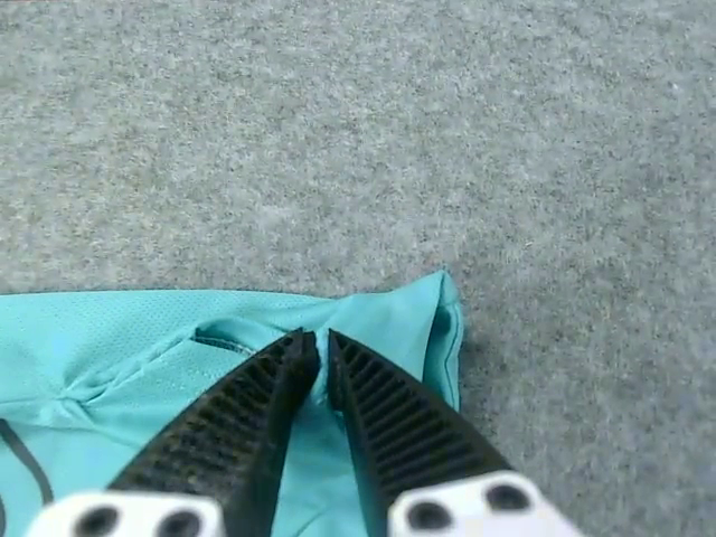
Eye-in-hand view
Seen from the camera, the surface at (304, 157) lies at a depth of 7.8 inches.
Of the surface at (565, 188) and the surface at (380, 324), the shallower in depth is the surface at (380, 324).
The distance separating the surface at (619, 388) and the surface at (565, 188) is roughly 2.9 inches.
Looking through the camera, the surface at (396, 266) is about 7.2 inches away.
The distance between the lens and the surface at (679, 378) is 6.7 inches.
